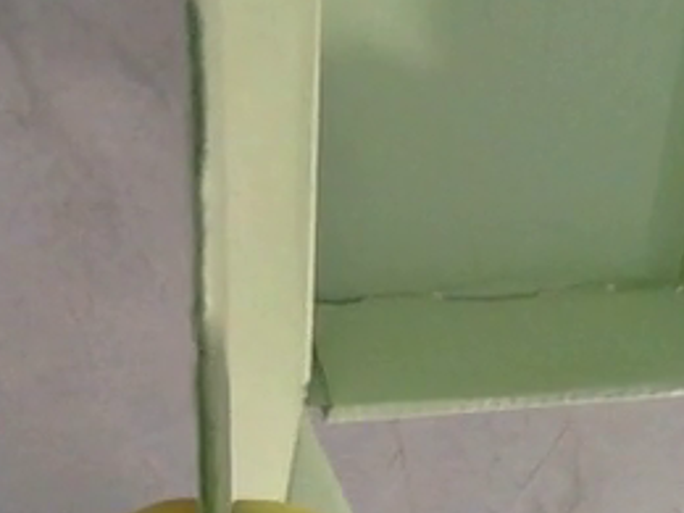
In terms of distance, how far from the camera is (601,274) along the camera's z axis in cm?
27.3

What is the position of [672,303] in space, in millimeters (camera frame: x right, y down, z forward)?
(81, 11, 271)

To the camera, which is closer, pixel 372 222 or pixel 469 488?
pixel 372 222

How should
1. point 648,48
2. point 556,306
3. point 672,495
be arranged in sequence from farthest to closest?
point 672,495
point 556,306
point 648,48

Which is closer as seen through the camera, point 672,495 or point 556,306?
point 556,306

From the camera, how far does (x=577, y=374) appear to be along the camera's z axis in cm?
24.8

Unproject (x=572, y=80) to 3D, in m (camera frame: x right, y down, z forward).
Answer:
(0.053, -0.041, 0.247)

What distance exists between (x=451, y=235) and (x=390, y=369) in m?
0.04

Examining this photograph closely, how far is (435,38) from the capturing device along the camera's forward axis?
238mm

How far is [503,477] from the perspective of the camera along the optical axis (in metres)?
0.34

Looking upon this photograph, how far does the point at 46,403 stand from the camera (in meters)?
0.33

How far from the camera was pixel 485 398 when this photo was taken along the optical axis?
242 mm

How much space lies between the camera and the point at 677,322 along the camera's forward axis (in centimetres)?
26.5

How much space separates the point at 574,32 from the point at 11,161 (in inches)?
5.93

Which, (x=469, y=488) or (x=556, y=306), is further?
(x=469, y=488)

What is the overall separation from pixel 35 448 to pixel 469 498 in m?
0.14

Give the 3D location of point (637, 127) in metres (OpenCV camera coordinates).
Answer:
(0.070, -0.031, 0.255)

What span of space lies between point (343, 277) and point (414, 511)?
0.11 m

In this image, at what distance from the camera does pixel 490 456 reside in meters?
0.33

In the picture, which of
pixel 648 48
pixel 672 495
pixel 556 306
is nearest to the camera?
pixel 648 48

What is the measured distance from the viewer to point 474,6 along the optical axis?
23.5 centimetres

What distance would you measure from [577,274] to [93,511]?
184mm
